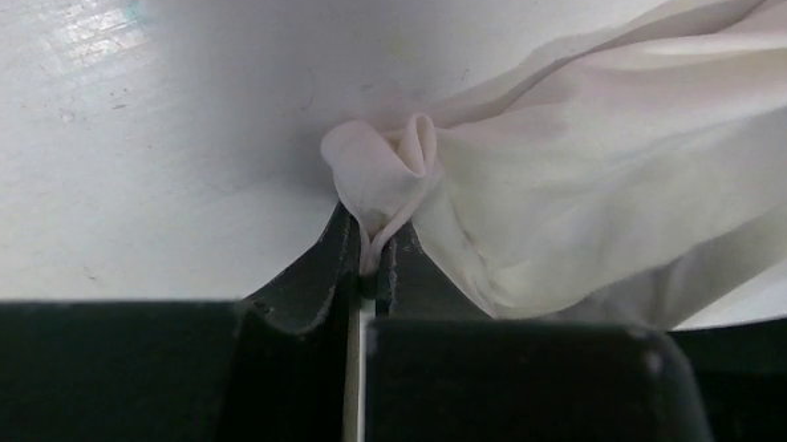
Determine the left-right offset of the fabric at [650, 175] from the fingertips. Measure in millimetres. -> Around 87 millimetres to the right.
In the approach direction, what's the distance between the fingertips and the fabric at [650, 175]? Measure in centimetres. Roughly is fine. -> Around 2 centimetres forward.
